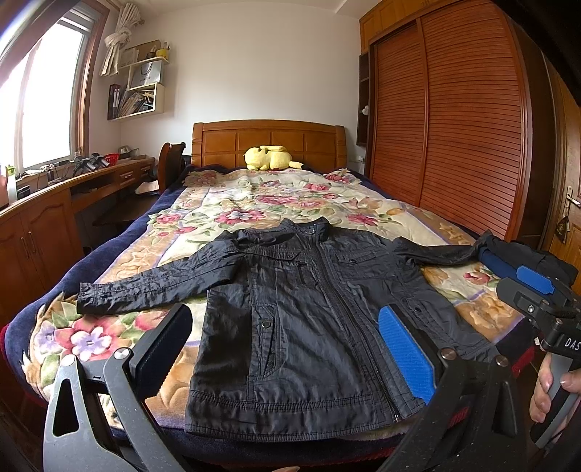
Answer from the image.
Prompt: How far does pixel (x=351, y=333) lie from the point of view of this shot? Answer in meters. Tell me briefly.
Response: I'd estimate 0.273 m.

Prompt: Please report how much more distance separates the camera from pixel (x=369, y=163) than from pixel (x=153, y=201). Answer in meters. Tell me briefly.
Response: by 0.437 m

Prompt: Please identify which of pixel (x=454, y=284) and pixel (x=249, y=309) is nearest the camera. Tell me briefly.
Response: Pixel (x=249, y=309) is closer to the camera.

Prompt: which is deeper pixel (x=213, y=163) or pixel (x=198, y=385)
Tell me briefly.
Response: That's pixel (x=213, y=163).

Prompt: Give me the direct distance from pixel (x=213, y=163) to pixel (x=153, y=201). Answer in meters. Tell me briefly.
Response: 0.721 m

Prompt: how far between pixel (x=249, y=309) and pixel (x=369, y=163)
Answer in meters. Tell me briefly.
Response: Around 1.805 m, point to point.

